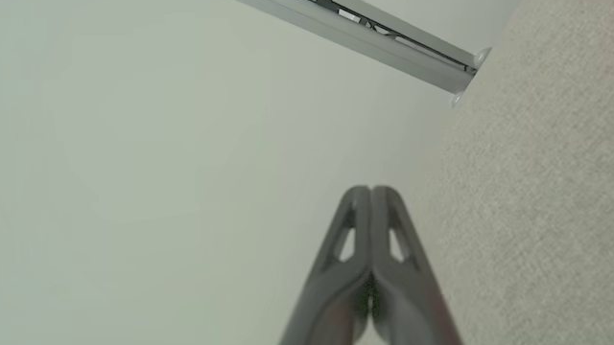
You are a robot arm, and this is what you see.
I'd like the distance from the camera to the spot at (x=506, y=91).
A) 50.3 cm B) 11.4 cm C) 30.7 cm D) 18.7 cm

C

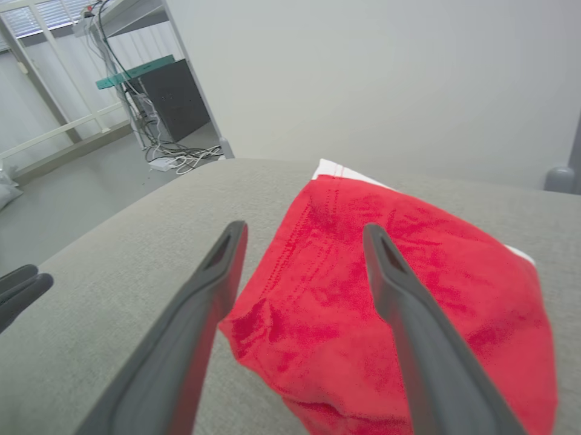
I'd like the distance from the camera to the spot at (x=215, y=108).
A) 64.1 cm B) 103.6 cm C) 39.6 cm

B

